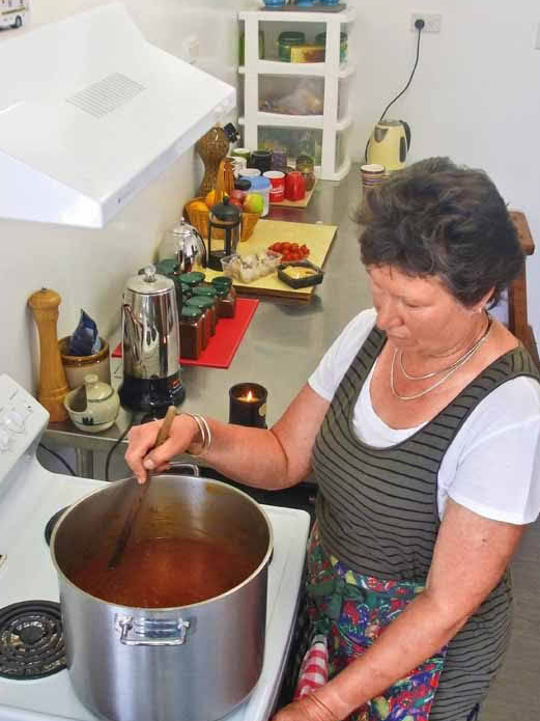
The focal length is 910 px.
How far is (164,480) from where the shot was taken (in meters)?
1.23

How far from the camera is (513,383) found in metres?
1.22

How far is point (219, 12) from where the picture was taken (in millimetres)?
2740

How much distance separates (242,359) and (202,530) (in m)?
0.79

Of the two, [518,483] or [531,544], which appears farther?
[531,544]

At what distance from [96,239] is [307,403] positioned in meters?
0.69

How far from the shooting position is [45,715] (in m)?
1.11

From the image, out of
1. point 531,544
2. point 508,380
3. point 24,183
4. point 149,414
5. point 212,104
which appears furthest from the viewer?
point 531,544

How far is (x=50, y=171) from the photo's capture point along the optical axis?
1.00 m

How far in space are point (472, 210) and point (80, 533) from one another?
66 cm

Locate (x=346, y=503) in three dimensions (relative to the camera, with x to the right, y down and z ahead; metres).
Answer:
(0.11, 0.21, 1.35)

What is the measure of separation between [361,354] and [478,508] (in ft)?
1.11

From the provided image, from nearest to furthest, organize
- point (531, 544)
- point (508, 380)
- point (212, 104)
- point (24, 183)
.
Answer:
point (24, 183), point (508, 380), point (212, 104), point (531, 544)

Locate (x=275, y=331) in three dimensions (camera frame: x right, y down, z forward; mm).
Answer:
(12, -68, 2126)

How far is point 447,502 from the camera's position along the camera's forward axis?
4.04 ft

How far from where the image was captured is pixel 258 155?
116 inches

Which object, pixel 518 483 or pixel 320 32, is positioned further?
pixel 320 32

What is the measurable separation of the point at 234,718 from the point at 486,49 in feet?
8.93

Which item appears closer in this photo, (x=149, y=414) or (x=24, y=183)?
(x=24, y=183)

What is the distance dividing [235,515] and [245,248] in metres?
1.41

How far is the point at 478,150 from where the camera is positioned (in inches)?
133

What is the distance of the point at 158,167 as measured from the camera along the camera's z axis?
1.19m

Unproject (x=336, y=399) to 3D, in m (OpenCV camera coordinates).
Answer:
(0.10, 0.06, 1.41)
